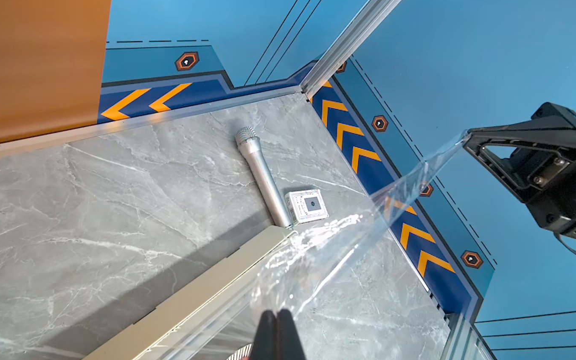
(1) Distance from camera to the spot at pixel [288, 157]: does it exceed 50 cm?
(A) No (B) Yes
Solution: (B) Yes
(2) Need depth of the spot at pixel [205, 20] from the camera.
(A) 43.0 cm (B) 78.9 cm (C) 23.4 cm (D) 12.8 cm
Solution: (A) 43.0 cm
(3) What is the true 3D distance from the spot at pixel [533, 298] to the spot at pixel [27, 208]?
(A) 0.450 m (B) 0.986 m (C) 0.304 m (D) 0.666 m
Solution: (B) 0.986 m
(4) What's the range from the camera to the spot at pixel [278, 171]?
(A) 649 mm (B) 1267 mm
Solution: (A) 649 mm
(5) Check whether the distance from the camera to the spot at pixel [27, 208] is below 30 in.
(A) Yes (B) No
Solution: (A) Yes
